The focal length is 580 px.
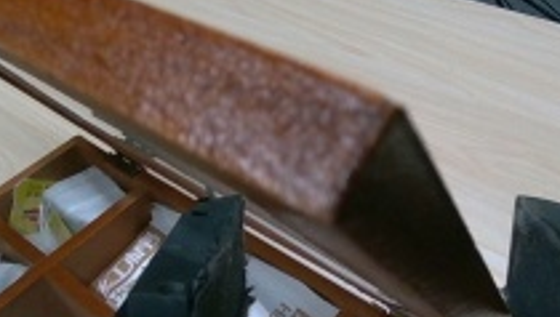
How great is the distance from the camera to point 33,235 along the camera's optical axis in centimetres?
31.2

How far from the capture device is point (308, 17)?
1.636 ft

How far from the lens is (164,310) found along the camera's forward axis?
0.07 metres

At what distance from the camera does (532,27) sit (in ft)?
1.47

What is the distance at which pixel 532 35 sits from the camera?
43.9 cm

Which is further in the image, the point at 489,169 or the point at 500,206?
the point at 489,169

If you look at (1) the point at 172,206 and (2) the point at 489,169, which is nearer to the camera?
(1) the point at 172,206

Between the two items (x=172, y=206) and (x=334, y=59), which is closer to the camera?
(x=172, y=206)

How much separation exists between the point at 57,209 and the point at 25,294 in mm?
52

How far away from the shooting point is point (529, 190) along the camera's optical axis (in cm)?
32.5

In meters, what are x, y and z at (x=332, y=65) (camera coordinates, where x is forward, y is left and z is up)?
(0.444, -0.040, 0.070)

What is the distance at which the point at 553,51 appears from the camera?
1.379ft

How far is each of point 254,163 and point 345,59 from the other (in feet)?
1.34

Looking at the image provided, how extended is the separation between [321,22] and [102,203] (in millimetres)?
266

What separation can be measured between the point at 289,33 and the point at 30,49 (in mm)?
428

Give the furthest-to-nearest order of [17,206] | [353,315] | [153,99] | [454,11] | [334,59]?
[454,11] > [334,59] > [17,206] > [353,315] > [153,99]

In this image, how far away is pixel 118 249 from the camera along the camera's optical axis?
0.28 m

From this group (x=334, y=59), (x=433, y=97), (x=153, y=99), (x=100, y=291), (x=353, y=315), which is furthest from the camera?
(x=334, y=59)

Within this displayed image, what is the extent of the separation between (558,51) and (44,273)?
1.222ft

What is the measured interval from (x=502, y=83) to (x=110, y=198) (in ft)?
0.89

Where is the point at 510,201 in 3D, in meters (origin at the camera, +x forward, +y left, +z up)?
(0.321, -0.132, -0.024)

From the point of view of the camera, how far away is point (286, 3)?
1.708ft

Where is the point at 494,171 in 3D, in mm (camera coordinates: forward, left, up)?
(339, -129, -8)
